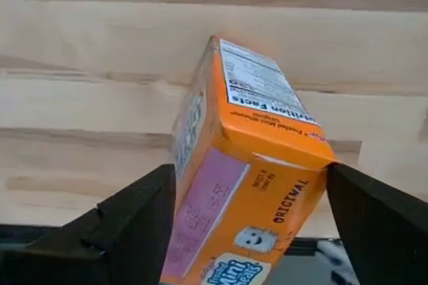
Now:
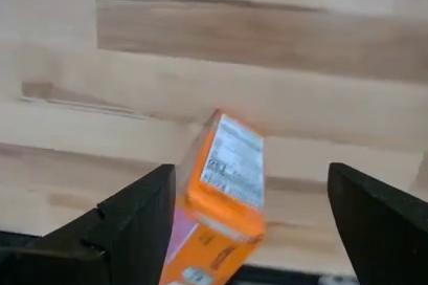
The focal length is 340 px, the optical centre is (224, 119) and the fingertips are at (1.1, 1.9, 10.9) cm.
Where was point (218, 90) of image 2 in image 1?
[185, 37]
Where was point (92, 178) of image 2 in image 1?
[54, 156]
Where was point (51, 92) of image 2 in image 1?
out of view
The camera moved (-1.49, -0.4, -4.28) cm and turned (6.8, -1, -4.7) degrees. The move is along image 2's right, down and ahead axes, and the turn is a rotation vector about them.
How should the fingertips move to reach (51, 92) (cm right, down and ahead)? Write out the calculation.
Same point in image 1: out of view, so can't triangulate
Estimated depth ~ 26.9 cm
Right of the camera = (x - centre x) * depth / focal length = (51 - 224) * 26.9 / 340 = -13.7 cm
Down from the camera = (y - centre y) * depth / focal length = (92 - 119) * 26.9 / 340 = -2.1 cm
From the fingertips = (right, down, depth) - fingertips = (-13.7, -2.1, 26.9) - (1.1, 1.9, 10.9) = (-14.8, -4.0, 16.0) cm
Between the fingers? no
